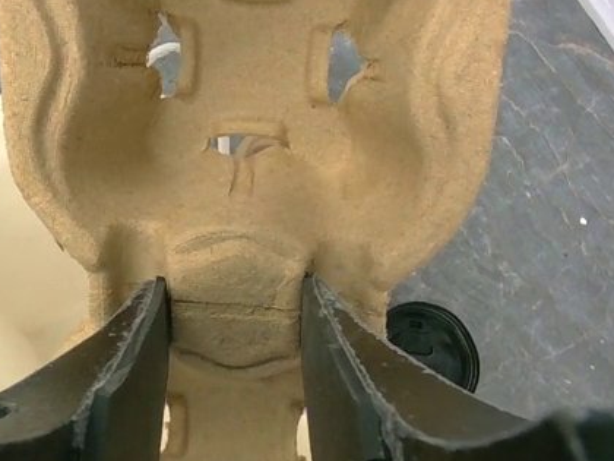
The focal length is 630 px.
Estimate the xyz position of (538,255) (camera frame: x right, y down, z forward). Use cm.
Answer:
(20.4, 2.2, 58.6)

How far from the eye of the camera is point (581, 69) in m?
0.690

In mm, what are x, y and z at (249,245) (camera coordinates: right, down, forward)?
(-13, 3, 141)

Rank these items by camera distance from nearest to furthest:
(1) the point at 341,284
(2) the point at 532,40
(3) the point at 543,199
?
(1) the point at 341,284, (3) the point at 543,199, (2) the point at 532,40

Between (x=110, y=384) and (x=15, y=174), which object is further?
(x=15, y=174)

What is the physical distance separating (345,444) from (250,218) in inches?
2.92

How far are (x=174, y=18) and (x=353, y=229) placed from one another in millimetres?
71

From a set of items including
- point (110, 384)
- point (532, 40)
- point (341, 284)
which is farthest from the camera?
point (532, 40)

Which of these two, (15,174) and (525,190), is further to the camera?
(525,190)

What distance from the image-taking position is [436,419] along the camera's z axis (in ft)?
0.242

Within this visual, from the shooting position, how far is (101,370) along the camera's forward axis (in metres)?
0.089

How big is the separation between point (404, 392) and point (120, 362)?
0.041 metres

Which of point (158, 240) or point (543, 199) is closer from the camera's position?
point (158, 240)

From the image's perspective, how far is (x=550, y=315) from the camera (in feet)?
1.850

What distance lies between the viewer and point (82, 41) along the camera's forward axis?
0.132 meters

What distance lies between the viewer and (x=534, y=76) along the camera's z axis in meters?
0.671

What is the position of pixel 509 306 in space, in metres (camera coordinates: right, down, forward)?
(0.170, 0.065, 0.559)

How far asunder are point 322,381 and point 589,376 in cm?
50.9

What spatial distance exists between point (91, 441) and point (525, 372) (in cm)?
52.1

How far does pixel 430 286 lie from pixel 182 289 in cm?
43.2

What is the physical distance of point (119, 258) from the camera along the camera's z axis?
5.67 inches

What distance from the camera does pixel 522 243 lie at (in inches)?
23.14

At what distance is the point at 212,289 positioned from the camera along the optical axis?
0.466 ft
